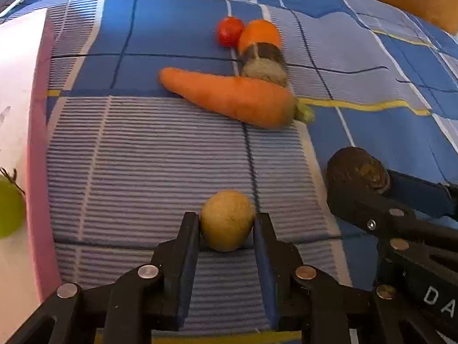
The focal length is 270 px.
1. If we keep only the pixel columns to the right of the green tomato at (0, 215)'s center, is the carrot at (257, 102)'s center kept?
yes
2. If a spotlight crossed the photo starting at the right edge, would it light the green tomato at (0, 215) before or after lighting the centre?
after
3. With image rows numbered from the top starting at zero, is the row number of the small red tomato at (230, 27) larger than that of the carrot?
no
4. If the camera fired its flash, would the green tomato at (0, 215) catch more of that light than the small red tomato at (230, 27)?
yes
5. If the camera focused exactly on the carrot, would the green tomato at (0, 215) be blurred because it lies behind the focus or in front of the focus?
in front of the focus
